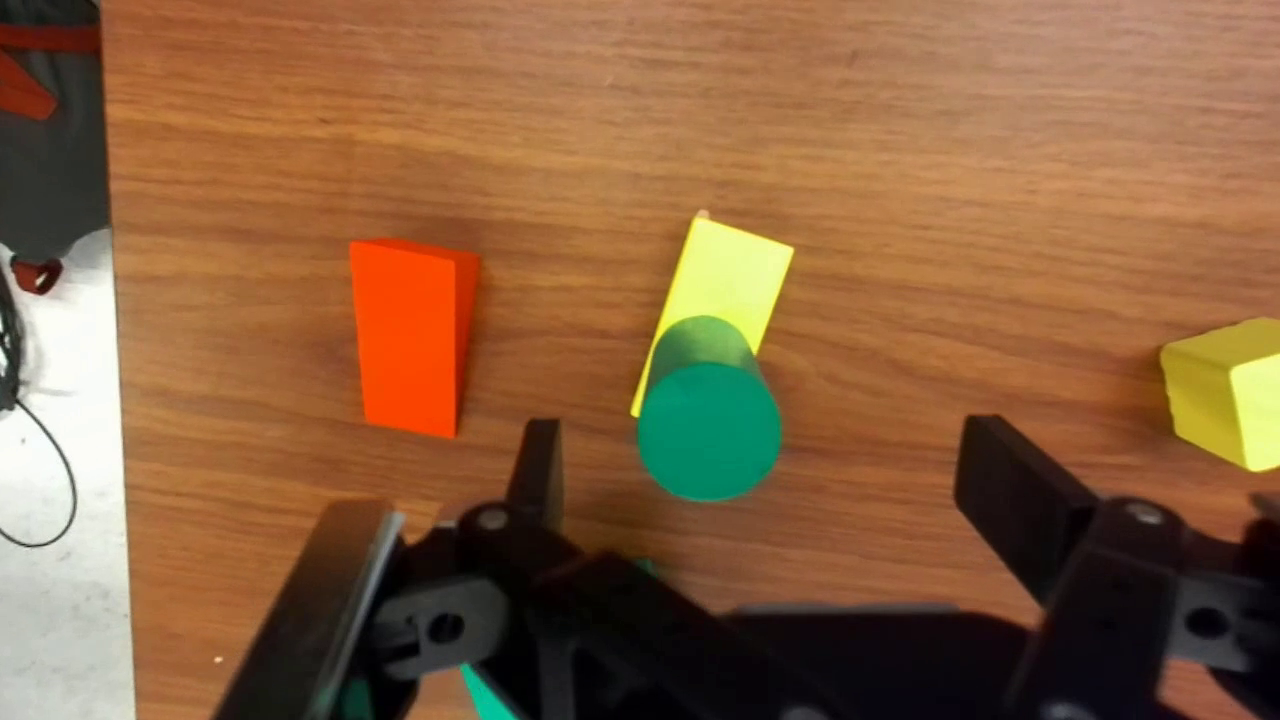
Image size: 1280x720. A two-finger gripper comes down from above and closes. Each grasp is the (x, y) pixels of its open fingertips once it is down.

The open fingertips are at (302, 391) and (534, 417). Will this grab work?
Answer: Yes

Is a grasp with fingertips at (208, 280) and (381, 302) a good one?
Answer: No

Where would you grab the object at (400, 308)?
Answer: [[338, 323], [501, 358]]

